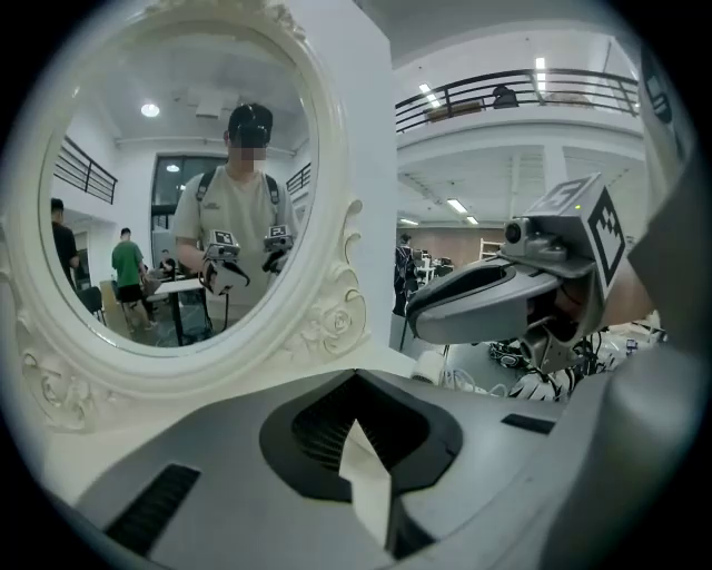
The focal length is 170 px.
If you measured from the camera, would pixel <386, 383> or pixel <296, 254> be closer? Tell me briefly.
Pretty sure it's pixel <386, 383>.
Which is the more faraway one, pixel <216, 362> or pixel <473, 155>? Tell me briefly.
Pixel <473, 155> is deeper.
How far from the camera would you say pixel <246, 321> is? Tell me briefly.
Somewhere near 225 millimetres.
